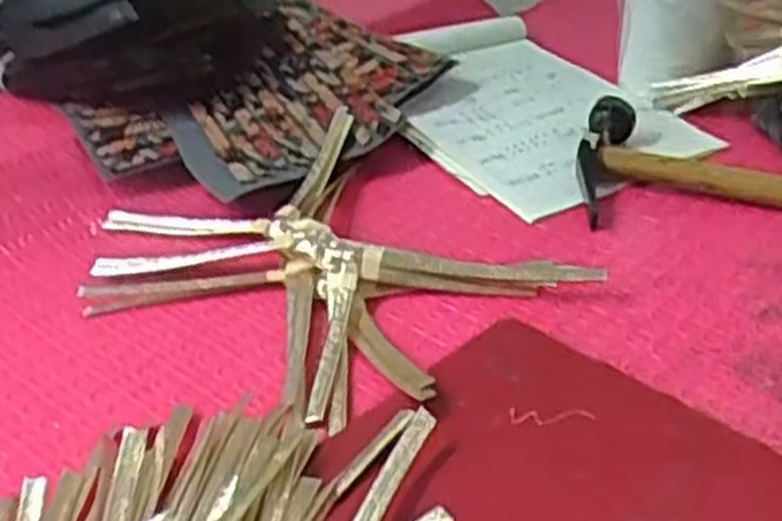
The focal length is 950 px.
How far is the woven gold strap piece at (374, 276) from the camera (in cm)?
55.6
